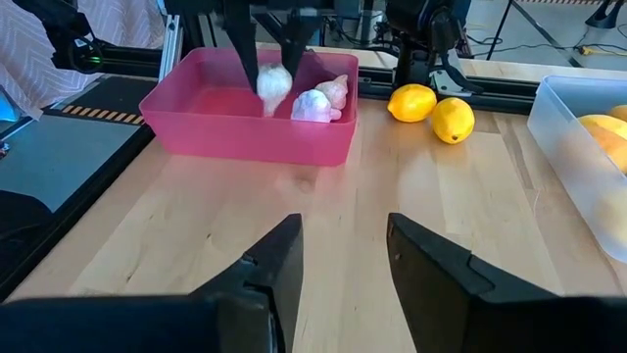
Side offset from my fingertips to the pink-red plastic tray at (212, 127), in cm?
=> Something like 12.6 cm left.
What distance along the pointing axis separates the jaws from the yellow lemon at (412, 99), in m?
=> Still 0.348 m.
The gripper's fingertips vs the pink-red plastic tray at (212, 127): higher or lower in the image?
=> In the image, the gripper's fingertips appear lower than the pink-red plastic tray at (212, 127).
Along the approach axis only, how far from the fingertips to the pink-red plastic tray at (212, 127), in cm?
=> About 26.6 cm.
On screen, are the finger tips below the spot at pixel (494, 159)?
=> Yes.
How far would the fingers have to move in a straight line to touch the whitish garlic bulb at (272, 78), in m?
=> Roughly 0.247 m.
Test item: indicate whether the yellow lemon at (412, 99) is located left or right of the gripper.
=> Right, no doubt.
